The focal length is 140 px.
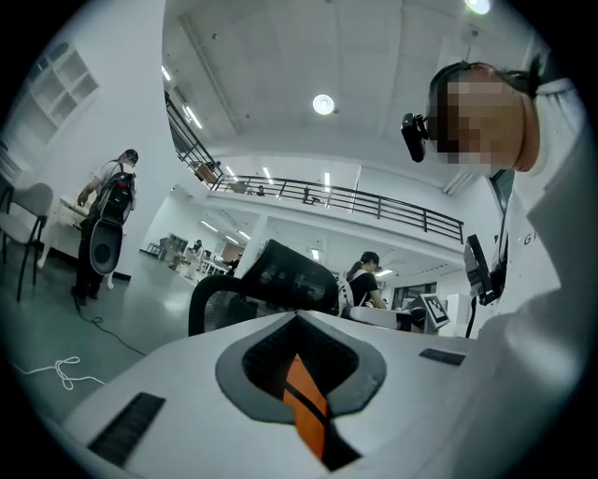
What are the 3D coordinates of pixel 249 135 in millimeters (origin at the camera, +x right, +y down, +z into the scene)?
(-1962, -4308, 4851)

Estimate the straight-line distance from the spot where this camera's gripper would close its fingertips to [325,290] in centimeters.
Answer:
39.5

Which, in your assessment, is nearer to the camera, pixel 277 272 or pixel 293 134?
pixel 277 272

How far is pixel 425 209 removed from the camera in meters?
2.921

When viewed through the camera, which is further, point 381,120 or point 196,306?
point 381,120

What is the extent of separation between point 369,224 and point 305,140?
141.32 inches

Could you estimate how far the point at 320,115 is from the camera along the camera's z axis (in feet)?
12.128

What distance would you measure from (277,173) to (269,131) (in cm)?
197.8

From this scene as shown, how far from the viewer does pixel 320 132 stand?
4.182 m

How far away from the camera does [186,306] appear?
2.011 meters

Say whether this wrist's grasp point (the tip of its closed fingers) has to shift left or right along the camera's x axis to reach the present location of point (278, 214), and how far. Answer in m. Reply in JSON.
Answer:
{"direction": "left", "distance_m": 0.455}

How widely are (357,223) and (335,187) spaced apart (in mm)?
1212

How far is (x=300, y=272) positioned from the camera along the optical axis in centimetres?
44.7

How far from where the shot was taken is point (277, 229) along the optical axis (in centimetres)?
466.0

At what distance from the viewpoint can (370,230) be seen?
9.258ft

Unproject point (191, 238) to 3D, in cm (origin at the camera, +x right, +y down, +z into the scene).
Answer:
(-435.7, -9.0, 497.9)

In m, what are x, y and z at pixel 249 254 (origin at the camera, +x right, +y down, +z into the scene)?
(-1.063, 0.305, 3.036)

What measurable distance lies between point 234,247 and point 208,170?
4826mm

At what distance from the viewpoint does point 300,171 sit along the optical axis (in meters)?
5.831

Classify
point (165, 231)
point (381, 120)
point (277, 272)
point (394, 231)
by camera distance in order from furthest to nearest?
1. point (165, 231)
2. point (381, 120)
3. point (394, 231)
4. point (277, 272)

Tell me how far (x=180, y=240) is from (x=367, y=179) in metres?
6.587

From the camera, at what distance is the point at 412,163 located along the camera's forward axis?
3382mm

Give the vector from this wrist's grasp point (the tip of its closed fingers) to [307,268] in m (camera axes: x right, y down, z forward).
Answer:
(0.026, 0.040, 0.360)

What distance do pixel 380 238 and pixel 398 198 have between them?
1.592 m

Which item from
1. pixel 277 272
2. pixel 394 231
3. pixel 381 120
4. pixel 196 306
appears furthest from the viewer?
pixel 381 120

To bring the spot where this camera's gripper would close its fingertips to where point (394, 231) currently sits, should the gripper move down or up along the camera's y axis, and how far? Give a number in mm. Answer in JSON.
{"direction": "up", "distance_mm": 239}

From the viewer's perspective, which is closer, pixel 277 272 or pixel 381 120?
pixel 277 272
